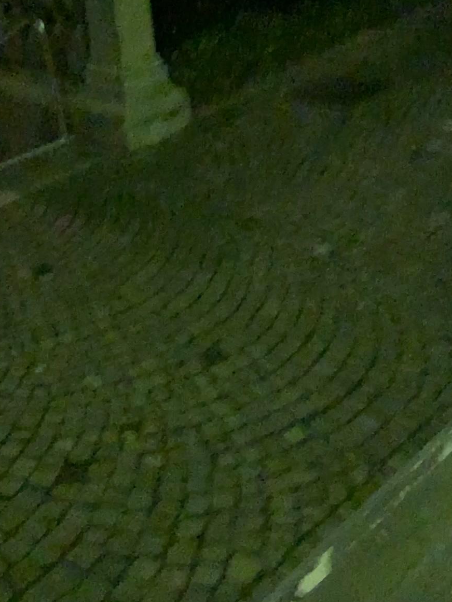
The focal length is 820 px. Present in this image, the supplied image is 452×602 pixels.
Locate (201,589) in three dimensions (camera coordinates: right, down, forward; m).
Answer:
(-0.07, 0.87, 2.50)

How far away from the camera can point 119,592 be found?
2.53 meters

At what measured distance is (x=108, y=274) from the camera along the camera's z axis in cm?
434

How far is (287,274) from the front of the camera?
4.13 metres

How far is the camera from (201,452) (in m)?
3.03

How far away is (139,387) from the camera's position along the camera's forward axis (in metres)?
3.43

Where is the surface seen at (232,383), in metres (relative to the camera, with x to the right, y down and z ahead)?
(0.03, 0.34, 3.37)

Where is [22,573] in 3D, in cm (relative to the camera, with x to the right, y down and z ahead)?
(-65, 88, 264)

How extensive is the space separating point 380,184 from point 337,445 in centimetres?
204

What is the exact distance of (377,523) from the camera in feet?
8.34

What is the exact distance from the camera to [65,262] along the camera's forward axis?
4523 mm

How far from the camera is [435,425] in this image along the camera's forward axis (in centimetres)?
300

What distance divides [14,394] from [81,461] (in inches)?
22.5

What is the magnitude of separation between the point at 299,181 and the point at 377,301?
1.17 metres

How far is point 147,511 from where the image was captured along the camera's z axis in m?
2.83
